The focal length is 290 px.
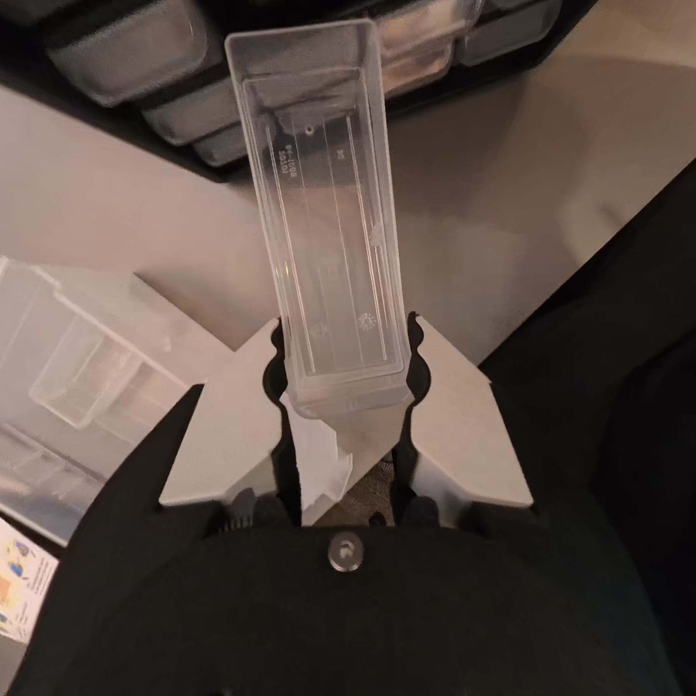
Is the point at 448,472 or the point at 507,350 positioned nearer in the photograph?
the point at 448,472

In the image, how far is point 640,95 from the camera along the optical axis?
0.221 meters

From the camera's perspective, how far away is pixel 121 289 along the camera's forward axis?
24.8 cm

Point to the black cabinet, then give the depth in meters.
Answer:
(414,102), 0.217 meters

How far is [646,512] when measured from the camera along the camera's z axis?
24.9 centimetres

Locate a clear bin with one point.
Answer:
(79, 361)

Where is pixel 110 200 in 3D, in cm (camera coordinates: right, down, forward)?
(-21.6, -13.4, 26.5)

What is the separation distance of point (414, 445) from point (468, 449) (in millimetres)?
13

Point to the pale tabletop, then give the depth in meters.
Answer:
[113,181], 0.260 meters

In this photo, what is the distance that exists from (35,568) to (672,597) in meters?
0.672

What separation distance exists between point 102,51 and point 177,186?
0.539 ft

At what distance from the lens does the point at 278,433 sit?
0.075 meters

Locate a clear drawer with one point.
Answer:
[320, 211]

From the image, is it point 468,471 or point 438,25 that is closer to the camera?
point 468,471

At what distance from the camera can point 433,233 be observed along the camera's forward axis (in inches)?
10.24

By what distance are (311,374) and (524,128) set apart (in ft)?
0.858

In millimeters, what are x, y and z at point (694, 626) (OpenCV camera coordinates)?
(263, 211, 221)

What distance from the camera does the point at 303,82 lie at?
0.129 meters

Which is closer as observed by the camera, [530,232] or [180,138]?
[180,138]

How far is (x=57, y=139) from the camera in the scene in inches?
9.91

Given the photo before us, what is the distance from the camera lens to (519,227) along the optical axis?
0.255m
